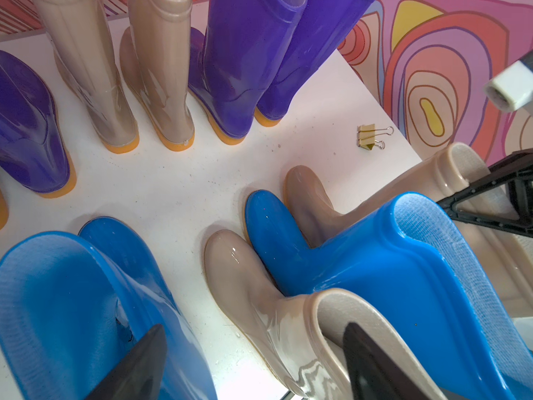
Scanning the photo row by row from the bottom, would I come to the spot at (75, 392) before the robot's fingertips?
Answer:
Yes.
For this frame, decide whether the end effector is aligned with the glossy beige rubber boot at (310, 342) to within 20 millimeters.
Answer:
no
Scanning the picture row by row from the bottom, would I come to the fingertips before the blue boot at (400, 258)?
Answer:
Yes.
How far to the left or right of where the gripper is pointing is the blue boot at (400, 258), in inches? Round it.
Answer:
About 4 inches right.
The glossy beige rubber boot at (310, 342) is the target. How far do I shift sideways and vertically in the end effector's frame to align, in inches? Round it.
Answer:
It's 1 inch right and 2 inches down.
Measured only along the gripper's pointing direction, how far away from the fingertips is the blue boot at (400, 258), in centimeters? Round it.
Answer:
8 centimeters forward.
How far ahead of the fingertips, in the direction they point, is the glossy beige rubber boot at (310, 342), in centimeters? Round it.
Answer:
Something like 3 centimeters.
